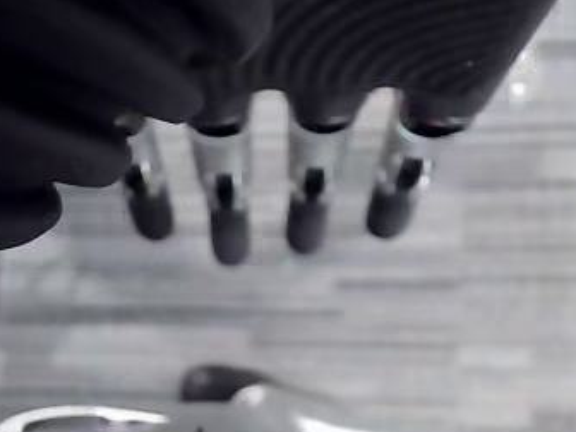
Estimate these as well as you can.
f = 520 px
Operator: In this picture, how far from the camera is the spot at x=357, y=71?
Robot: 9.7 cm.
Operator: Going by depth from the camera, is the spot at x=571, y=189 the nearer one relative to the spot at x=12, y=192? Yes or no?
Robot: No.
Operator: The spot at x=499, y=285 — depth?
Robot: 54.8 cm.
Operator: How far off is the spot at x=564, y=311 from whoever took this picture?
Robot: 53.8 cm.
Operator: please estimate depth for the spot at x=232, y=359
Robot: 54.1 cm.
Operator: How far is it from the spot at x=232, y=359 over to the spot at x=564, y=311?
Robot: 35.5 cm.
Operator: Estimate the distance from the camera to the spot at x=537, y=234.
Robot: 56.3 cm.
